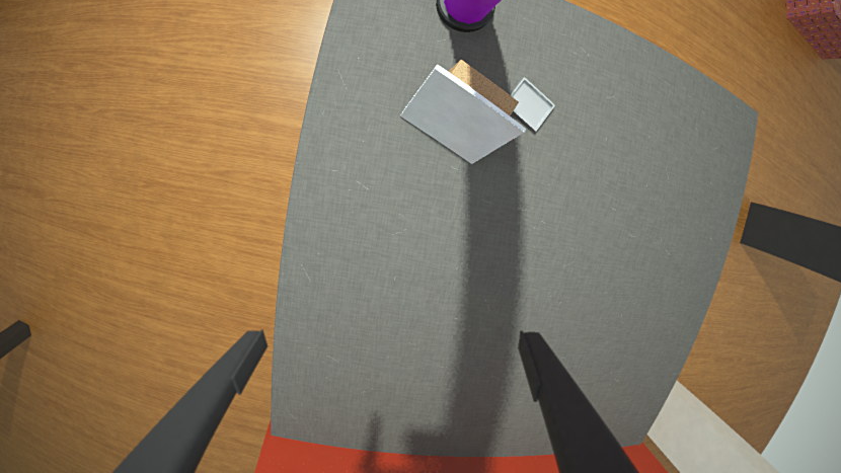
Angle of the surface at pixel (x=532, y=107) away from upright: 90 deg
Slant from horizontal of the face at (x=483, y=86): 0 deg
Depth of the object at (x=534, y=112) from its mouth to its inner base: 0.3 in
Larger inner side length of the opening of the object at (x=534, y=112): 2.5 in
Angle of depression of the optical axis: 74 deg
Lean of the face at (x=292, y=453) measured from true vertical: 0 deg
